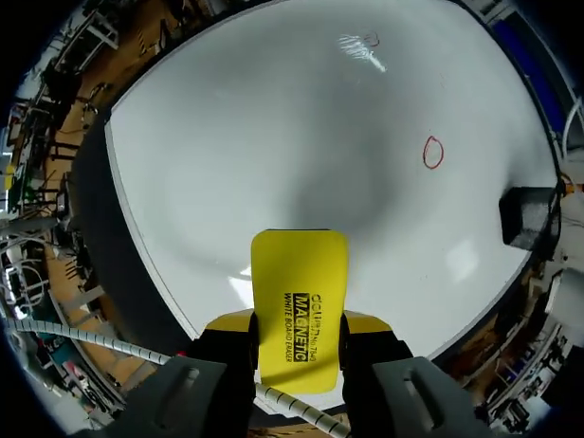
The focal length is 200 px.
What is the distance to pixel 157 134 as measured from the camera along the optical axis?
186 mm

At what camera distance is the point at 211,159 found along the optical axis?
0.607 ft

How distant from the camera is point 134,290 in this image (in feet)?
0.670

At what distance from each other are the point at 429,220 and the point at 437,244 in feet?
0.098

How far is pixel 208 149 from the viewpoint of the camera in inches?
7.26

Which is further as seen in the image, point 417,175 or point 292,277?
point 417,175

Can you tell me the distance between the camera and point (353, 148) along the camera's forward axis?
17.7cm

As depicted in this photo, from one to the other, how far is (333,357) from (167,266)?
0.656 ft

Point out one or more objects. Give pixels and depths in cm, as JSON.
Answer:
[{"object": "yellow eraser", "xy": [301, 280], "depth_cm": 9.8}]

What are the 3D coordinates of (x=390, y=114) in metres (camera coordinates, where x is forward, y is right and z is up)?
(0.171, 0.102, 0.112)

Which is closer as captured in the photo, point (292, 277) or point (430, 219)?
point (292, 277)

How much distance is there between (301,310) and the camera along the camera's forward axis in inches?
3.82

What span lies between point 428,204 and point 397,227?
4.5cm

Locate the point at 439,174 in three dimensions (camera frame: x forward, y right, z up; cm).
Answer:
(17.2, 16.1, 5.0)

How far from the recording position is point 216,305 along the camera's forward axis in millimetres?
197

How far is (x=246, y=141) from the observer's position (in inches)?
7.17

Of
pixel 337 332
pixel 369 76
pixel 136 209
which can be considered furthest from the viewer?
pixel 136 209

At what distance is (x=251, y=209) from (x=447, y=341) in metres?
0.330
